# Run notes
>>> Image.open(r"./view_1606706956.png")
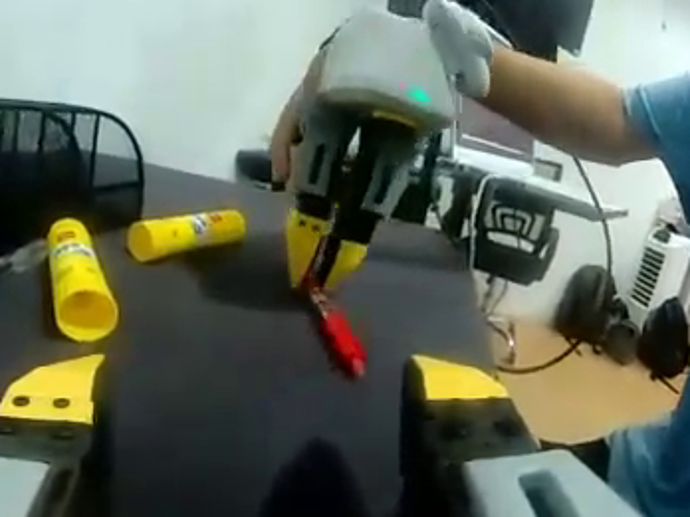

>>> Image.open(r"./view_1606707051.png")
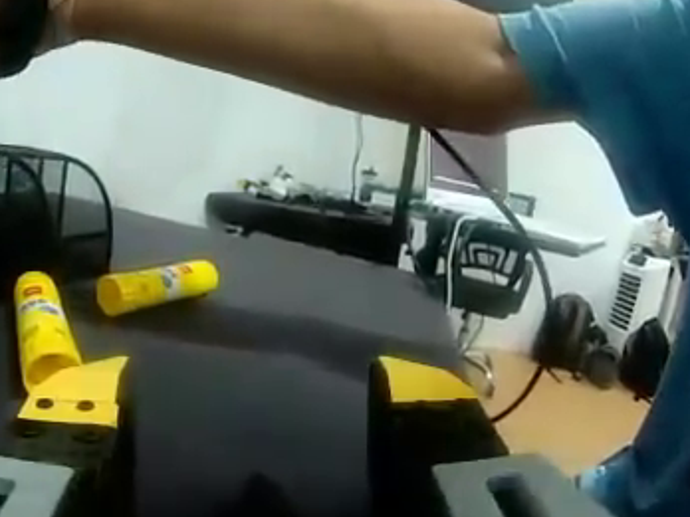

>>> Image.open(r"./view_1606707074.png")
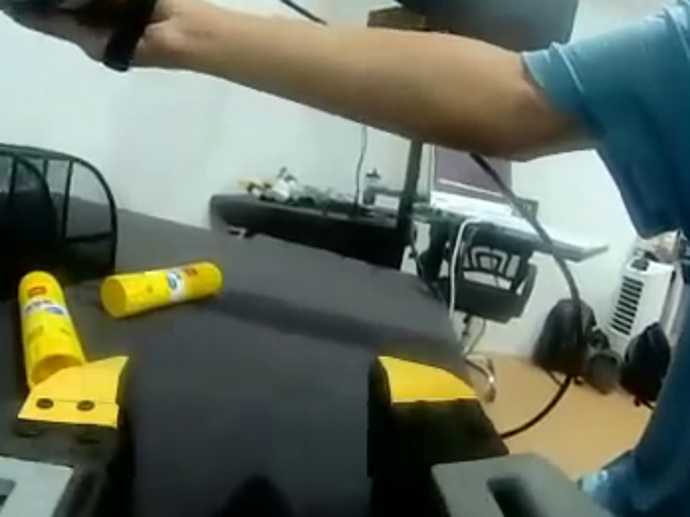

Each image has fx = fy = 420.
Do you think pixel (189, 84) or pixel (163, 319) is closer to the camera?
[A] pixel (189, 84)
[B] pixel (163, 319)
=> B
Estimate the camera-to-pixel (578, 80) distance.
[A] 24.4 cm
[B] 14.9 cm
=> A
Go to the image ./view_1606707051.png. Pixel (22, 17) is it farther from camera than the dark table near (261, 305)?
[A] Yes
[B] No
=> B
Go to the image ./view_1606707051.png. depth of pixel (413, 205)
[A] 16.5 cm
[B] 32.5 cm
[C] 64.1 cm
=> C
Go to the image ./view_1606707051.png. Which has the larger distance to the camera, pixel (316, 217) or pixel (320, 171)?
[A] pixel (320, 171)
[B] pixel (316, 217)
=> A
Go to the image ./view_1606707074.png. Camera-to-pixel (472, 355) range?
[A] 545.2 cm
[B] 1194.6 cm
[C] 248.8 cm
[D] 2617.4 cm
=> C
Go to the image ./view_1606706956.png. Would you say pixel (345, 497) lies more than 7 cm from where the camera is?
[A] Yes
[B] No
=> A
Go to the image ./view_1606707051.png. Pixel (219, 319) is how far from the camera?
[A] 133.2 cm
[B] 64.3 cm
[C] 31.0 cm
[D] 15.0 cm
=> C
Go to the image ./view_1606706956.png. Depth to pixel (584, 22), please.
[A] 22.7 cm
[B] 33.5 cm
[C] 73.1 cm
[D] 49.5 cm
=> C
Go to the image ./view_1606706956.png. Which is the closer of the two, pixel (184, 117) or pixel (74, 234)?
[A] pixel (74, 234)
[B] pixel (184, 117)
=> A
